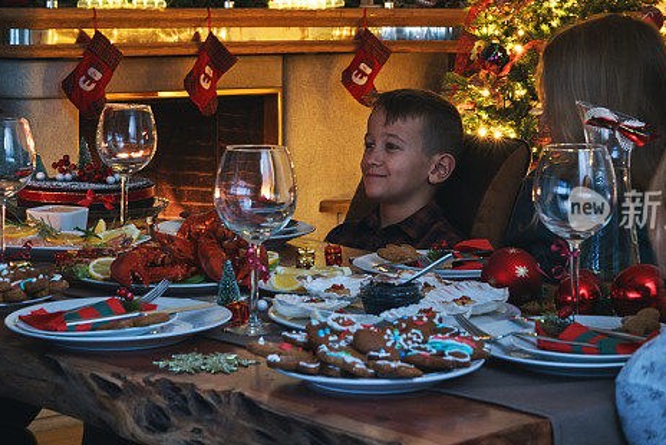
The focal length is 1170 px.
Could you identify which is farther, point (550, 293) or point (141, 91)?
point (141, 91)

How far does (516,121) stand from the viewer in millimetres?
4235

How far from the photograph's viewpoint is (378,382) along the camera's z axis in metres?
1.03

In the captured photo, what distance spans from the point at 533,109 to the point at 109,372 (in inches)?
126

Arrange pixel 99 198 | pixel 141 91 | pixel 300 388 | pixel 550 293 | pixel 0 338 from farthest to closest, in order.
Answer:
pixel 141 91 > pixel 99 198 > pixel 550 293 > pixel 0 338 > pixel 300 388

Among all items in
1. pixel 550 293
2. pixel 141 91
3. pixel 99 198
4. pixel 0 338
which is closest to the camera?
pixel 0 338

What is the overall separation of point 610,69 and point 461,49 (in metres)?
2.48

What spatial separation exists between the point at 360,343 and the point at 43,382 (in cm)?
34

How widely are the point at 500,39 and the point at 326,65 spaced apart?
2.78ft

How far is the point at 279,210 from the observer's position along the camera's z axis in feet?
4.25

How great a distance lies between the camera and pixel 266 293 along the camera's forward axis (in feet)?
4.93

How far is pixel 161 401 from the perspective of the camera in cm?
109

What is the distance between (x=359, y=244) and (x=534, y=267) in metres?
1.01

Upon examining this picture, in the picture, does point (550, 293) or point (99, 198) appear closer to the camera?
point (550, 293)

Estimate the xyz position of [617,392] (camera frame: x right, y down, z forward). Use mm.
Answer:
(256, 153, 1056)

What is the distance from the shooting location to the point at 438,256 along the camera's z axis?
1.72m

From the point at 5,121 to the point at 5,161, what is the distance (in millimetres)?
70

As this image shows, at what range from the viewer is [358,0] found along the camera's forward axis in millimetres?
4925

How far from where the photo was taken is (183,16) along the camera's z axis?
4.15 m

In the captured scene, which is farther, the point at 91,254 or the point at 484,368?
the point at 91,254

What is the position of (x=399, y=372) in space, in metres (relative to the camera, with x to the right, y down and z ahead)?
(0.06, 0.13, 1.04)

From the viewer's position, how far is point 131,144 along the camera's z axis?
1862 mm

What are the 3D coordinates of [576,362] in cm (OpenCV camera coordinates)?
(23, 13, 113)
